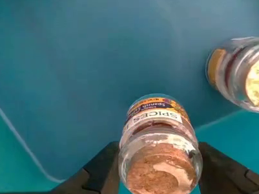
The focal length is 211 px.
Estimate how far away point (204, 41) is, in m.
0.16
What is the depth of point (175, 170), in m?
0.09
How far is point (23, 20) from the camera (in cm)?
15.7
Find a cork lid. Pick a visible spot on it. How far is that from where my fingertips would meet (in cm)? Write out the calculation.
Where the fingertips would meet: at (160, 149), depth ≈ 10.9 cm
Cork lid: at (158, 161), depth ≈ 8.4 cm
Ahead = object depth - fingertip depth = 8.4 - 10.9 = -2.5 cm
Right of the fingertips ≈ -0.3 cm
Down from the fingertips ≈ 0.0 cm
Total distance = sqrt(ahead^2 + right^2 + down^2) = sqrt((-2.5)^2 + (-0.3)^2 + 0.0^2) = 2.5 cm
